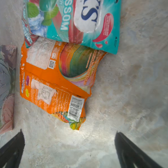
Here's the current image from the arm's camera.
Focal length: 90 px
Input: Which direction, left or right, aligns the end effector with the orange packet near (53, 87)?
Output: left
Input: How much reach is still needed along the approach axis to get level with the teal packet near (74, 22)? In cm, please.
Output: 6.9
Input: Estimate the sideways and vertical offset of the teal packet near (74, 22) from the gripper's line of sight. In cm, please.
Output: right 0.6, then up 9.9
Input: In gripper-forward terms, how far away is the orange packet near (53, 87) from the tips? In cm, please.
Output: 6.1
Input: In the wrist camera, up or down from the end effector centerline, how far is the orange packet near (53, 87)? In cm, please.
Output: up 2.1
